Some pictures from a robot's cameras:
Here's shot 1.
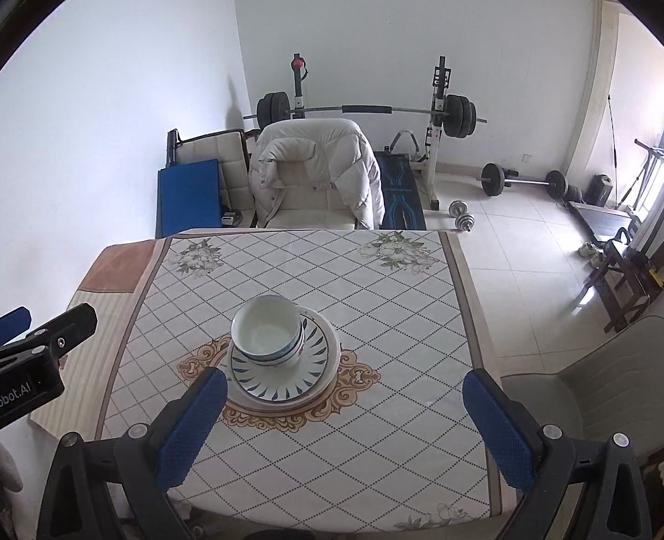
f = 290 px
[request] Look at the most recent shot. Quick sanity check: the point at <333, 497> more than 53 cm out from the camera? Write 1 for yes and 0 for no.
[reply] 0
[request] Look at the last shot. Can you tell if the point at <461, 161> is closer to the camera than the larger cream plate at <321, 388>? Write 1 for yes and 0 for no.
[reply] 0
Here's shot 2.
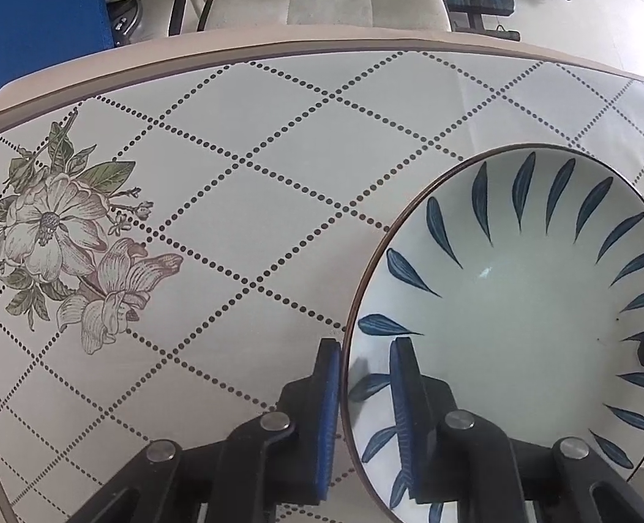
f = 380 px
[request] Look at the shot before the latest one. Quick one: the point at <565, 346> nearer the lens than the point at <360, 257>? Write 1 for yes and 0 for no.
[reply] 0
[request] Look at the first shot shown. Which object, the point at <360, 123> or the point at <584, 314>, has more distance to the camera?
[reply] the point at <360, 123>
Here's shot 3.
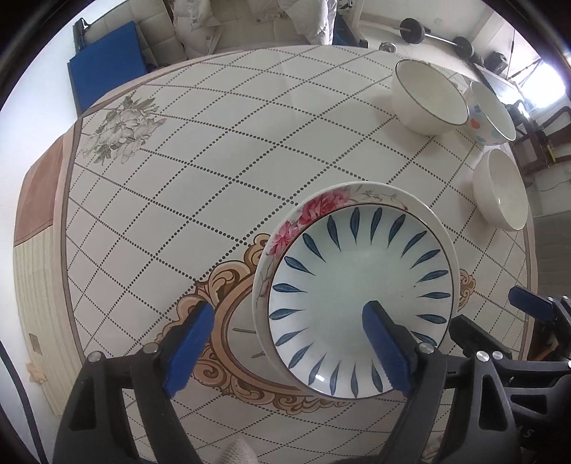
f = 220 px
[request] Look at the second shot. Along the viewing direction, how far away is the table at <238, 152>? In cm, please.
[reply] approx. 19.2 cm
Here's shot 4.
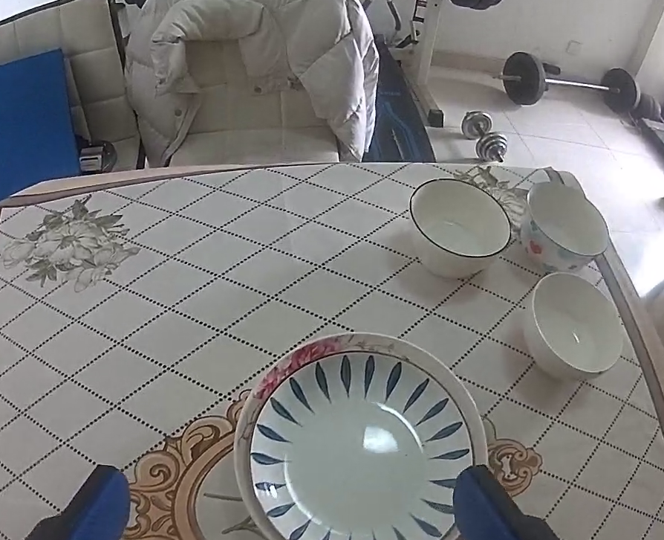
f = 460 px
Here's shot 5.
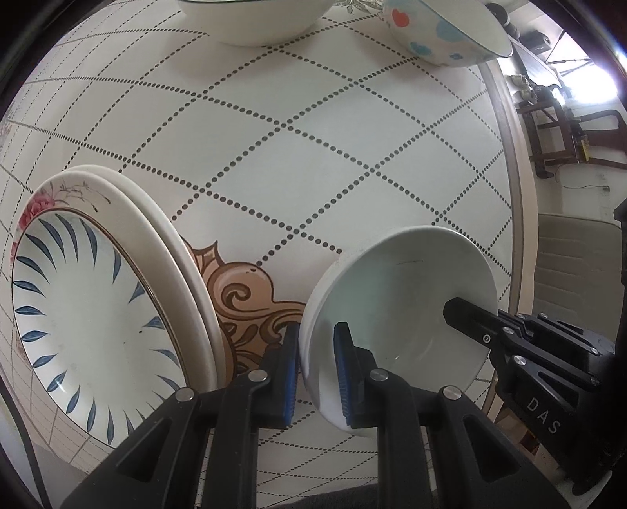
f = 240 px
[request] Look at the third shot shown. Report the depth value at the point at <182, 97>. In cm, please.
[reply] approx. 22.9 cm
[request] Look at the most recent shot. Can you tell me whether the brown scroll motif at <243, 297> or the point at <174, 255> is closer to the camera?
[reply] the point at <174, 255>
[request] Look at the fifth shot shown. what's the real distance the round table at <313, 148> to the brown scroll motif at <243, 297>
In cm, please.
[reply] approx. 11.1 cm
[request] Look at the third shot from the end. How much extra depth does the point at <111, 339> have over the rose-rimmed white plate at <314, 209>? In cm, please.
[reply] approx. 2.9 cm
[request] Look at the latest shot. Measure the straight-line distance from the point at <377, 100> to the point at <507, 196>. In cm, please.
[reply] approx. 16.7 cm
